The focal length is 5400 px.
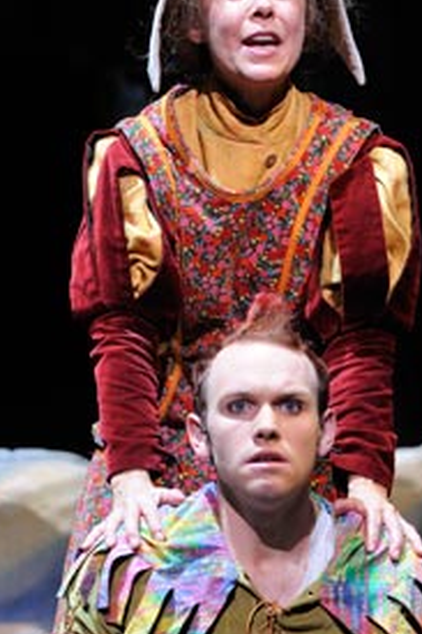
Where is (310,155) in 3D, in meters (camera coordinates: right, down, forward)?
(0.12, -0.19, 6.27)

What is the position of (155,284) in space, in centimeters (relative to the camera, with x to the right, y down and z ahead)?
(-6, -4, 621)

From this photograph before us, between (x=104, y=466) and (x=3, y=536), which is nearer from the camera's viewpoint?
(x=104, y=466)

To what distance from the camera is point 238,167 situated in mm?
6290

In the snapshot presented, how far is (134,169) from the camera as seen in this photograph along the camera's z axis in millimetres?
6276

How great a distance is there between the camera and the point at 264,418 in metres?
5.76

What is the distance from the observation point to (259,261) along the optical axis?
624 centimetres

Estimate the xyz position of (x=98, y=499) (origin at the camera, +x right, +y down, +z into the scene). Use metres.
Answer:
(-0.13, 0.21, 6.33)

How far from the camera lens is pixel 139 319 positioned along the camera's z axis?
621 cm

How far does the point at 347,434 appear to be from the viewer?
6.12 metres

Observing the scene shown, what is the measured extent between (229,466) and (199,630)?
18 centimetres

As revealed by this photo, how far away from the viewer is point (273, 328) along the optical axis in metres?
5.91

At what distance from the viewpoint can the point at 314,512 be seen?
5.96 m

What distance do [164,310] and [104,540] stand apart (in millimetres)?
412

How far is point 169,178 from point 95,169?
5.3 inches

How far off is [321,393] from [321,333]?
0.36m

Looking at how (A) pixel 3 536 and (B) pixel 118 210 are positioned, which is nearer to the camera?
(B) pixel 118 210

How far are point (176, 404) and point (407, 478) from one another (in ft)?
9.67

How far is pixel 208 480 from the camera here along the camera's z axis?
6.23m

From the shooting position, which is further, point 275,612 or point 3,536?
point 3,536

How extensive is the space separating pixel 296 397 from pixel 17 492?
329 cm
